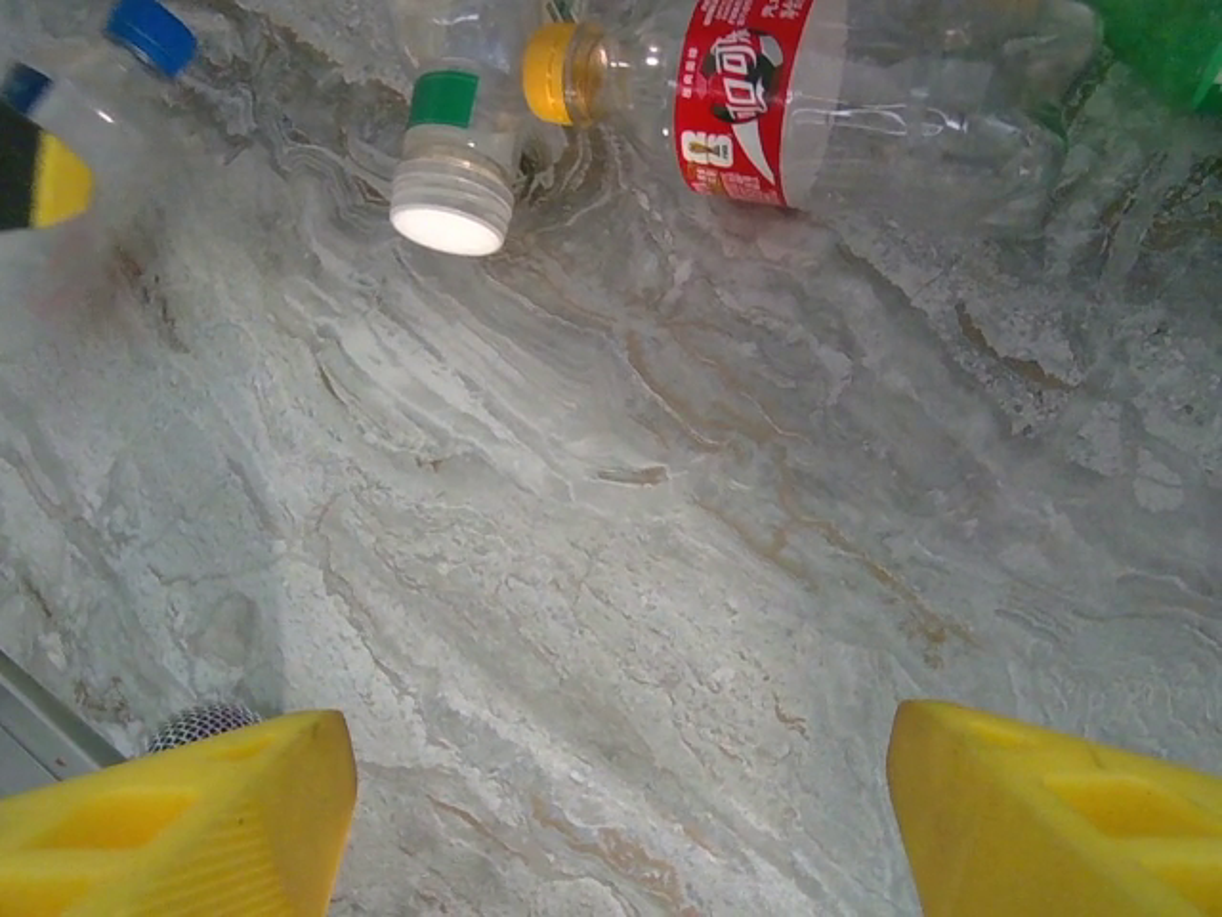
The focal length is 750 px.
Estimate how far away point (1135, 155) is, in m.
0.211
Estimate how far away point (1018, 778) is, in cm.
6.9
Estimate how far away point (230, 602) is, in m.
0.304
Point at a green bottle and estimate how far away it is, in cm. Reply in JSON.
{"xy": [1169, 39], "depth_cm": 18.9}
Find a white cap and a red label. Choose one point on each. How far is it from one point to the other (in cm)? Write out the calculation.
White cap: pixel (451, 205), depth ≈ 24.0 cm
Red label: pixel (739, 46), depth ≈ 19.2 cm
Gap across the image ≈ 8.9 cm
Depth gap = 24.0 − 19.2 = 4.8 cm
Straight-line distance = √(gap across the image² + depth gap²) = √(8.9² + 4.8²) = 10.1 cm
